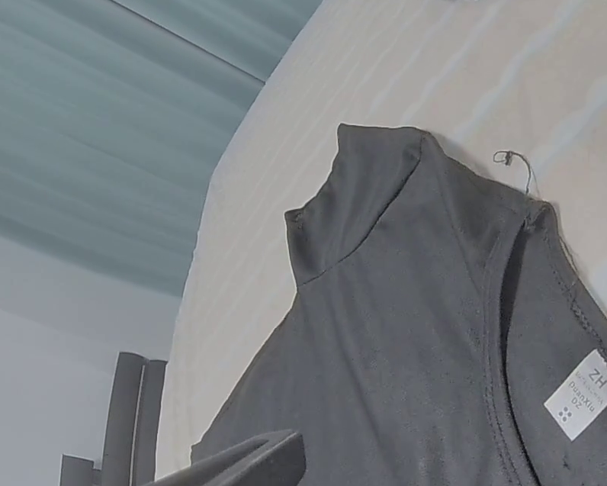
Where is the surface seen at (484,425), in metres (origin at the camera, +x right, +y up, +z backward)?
(0.076, -0.085, -0.158)

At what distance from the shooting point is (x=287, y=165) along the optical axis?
24.58 inches

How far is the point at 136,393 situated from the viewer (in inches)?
86.60

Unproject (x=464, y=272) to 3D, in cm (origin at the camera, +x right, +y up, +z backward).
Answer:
(8.3, -1.6, -19.7)

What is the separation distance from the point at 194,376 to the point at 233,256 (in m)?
0.229

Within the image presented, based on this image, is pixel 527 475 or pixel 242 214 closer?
pixel 527 475

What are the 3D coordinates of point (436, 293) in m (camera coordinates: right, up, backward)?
(0.073, -0.029, -0.214)

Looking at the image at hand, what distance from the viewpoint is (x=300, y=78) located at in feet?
2.773

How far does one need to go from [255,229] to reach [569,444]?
22.75 inches

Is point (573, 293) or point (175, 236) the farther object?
point (175, 236)

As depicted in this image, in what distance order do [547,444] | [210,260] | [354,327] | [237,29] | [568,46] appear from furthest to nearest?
[237,29], [210,260], [354,327], [568,46], [547,444]

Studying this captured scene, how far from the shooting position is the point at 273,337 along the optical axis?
41.5 centimetres

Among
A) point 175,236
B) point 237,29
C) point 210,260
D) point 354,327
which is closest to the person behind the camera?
point 354,327

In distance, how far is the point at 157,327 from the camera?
8.512 feet

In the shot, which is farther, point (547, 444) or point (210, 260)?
point (210, 260)

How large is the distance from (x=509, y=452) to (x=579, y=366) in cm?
4.9

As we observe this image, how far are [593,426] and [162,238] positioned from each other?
7.813ft

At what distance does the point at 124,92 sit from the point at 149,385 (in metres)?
1.480

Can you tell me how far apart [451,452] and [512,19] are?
294mm

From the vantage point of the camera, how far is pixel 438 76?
30.7cm

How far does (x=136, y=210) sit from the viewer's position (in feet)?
7.061

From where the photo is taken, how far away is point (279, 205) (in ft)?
1.915

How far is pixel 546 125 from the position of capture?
0.182 meters
